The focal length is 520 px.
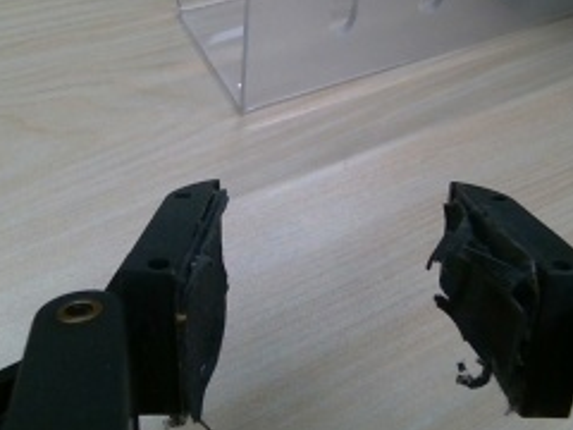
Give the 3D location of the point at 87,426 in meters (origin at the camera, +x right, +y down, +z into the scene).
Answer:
(-0.020, 0.021, 0.053)

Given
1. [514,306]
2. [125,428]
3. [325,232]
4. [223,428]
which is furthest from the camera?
[325,232]

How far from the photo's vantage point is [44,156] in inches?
7.04

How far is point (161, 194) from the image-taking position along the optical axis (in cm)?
17.5

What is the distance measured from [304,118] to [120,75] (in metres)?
0.075

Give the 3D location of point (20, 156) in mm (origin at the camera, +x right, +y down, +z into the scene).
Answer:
(-91, -20, 178)

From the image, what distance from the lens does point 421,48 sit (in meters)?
0.215

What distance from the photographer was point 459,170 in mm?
193

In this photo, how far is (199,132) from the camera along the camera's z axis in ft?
0.627

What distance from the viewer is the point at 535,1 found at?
223 millimetres

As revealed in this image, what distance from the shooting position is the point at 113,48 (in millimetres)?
210

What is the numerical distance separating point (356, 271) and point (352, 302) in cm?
1.1

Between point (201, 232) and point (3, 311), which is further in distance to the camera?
point (3, 311)

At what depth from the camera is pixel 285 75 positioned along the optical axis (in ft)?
0.614

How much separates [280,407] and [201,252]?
7.6 centimetres

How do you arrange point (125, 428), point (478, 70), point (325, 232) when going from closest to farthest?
point (125, 428)
point (325, 232)
point (478, 70)

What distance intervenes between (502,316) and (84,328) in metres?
0.061

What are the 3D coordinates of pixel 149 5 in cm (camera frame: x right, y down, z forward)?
(-6.1, -9.3, 22.7)

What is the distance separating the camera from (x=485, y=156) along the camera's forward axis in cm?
19.8

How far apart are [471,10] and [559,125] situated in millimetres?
60

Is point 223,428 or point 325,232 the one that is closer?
point 223,428

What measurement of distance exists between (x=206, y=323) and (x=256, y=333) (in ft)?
0.225

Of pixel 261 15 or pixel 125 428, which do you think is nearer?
pixel 125 428
